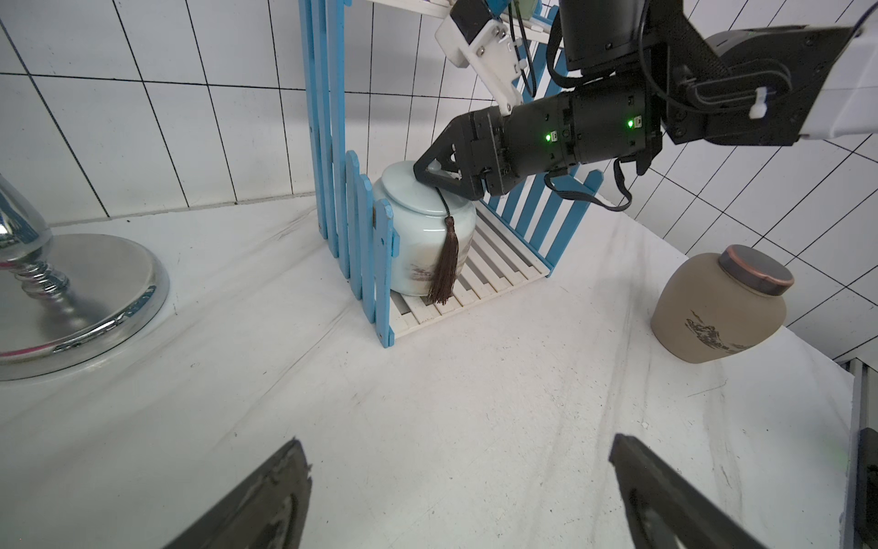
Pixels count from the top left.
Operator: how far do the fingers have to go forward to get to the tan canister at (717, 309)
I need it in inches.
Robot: 10.1 in
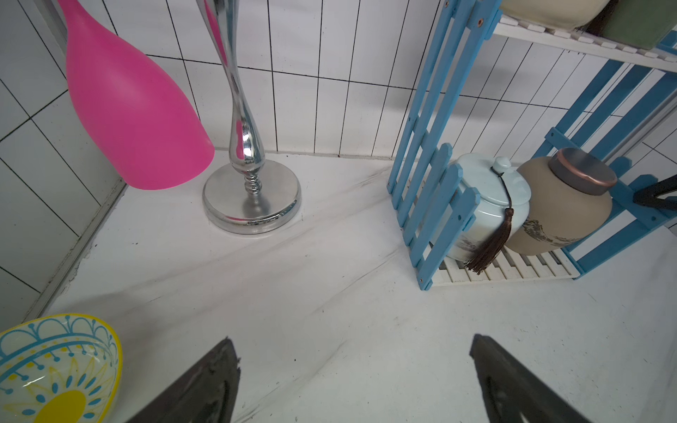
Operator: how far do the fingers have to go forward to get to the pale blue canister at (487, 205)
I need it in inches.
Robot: 7.5 in
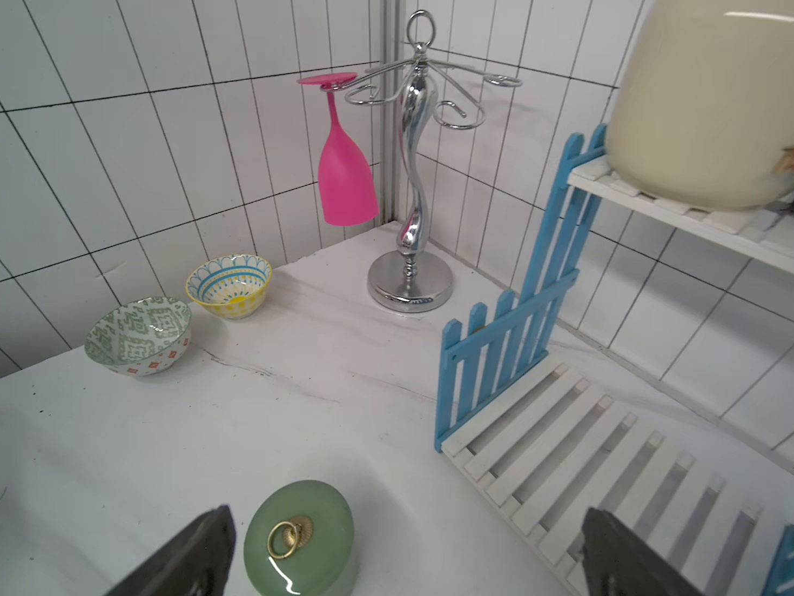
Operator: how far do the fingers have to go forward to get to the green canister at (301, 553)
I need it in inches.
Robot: 4.0 in
